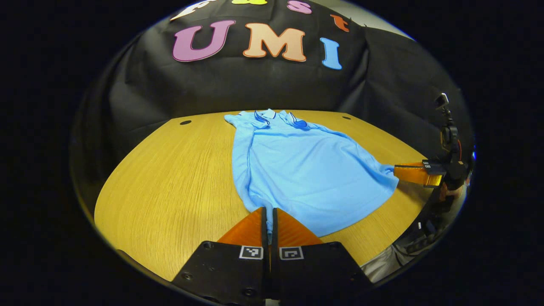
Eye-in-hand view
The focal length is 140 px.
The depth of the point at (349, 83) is 0.633 metres.
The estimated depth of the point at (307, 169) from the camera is 0.246 metres.
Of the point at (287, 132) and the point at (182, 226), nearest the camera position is the point at (182, 226).
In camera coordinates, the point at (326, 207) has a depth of 0.173 metres.
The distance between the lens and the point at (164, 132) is 0.388 metres.
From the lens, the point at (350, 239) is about 0.121 metres away.
